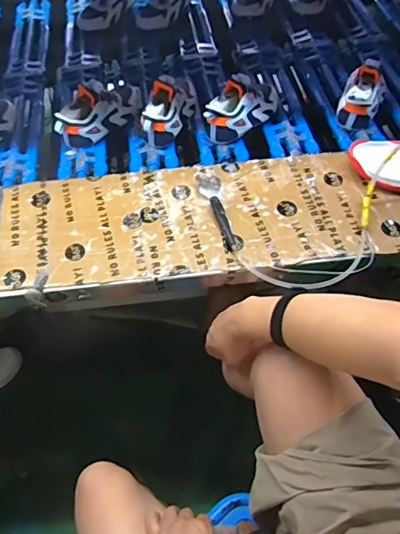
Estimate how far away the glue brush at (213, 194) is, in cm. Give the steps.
Opposite edges: (203, 168), (232, 253)
Real span across the view: about 15.4 cm
Span in pixels = sqrt((232 - 203)^2 + (253 - 168)^2) = 90 px
Focal length: about 450 px
Depth = focal length * real span / span in pixels = 450 * 15.4 / 90 = 77.0 cm
